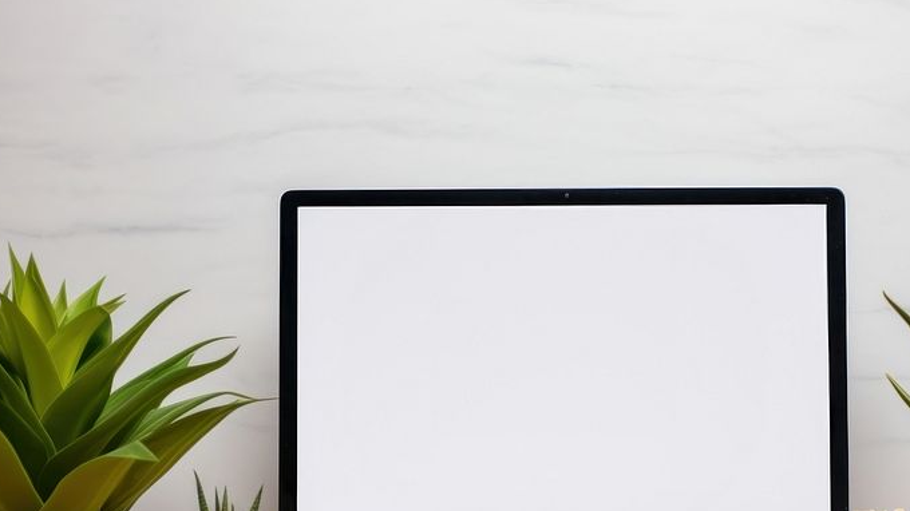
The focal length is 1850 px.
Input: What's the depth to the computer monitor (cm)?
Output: 183 centimeters.
